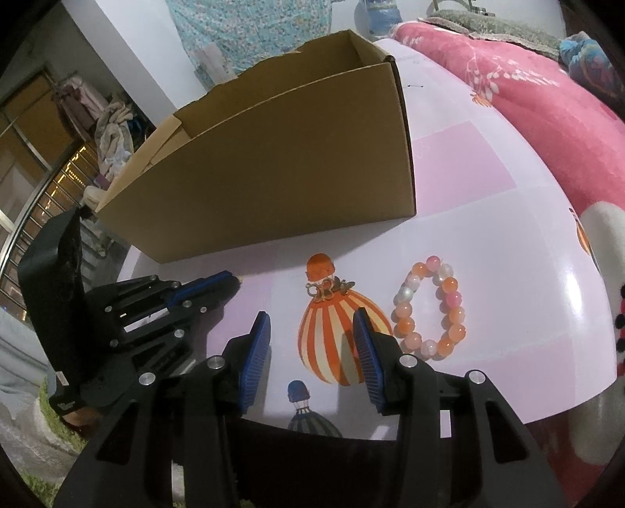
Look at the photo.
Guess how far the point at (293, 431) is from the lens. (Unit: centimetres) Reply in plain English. The point at (293, 431) has a depth from the camera of 11.9 centimetres.
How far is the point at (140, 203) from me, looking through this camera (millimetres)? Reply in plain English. The point at (140, 203) lies at roughly 158 millimetres from the camera.
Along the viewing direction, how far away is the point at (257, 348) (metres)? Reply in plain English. Along the camera's viewing axis, the point at (257, 348) is 0.089 metres out.
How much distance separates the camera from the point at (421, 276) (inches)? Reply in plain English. From the lens, the point at (421, 276) is about 5.3 inches away.
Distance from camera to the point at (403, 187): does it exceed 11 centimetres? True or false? True
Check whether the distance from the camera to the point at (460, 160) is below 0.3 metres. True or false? True
